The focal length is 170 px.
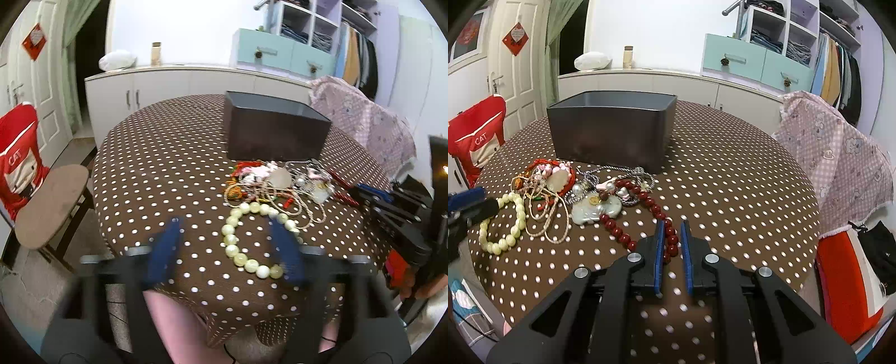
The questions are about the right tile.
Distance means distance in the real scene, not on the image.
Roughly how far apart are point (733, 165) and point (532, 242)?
232mm

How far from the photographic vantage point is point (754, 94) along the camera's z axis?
800mm

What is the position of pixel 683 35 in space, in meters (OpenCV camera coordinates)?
(0.098, -1.150, 0.992)

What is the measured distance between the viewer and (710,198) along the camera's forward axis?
0.530 ft

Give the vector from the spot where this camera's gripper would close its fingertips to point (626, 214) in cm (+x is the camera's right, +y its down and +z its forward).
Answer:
(-3.8, -1.1, 0.8)

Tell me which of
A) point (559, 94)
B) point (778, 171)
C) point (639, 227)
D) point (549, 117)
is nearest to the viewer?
point (639, 227)

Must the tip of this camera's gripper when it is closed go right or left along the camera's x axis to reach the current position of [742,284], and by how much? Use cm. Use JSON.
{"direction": "right", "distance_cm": 2.8}

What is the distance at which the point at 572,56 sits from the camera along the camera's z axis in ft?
4.952

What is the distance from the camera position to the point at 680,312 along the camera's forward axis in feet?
0.267

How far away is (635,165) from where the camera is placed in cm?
17.8

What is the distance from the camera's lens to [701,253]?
81mm

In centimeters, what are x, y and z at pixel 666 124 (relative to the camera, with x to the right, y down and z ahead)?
(-0.5, -6.0, 16.9)

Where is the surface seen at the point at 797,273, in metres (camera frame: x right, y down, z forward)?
(0.103, 0.075, 0.100)

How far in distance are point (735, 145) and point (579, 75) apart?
118.4cm

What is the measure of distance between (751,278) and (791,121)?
1.035m

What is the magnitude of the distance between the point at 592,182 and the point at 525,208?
77 millimetres

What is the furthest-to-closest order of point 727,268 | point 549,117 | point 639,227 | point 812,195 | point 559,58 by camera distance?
point 559,58 → point 812,195 → point 549,117 → point 639,227 → point 727,268

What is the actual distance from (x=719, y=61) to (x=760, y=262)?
105.9cm

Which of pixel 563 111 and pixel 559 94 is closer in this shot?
pixel 563 111

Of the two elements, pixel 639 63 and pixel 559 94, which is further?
pixel 639 63

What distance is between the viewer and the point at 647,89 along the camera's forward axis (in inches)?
35.87

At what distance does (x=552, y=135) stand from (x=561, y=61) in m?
2.536

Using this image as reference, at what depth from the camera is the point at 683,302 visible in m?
0.088

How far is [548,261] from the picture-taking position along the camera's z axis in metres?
0.091

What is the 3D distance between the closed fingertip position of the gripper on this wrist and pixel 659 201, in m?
0.032

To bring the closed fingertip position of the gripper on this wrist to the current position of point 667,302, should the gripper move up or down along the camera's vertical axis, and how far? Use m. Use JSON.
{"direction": "down", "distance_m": 0.035}

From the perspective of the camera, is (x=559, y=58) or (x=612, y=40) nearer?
(x=612, y=40)
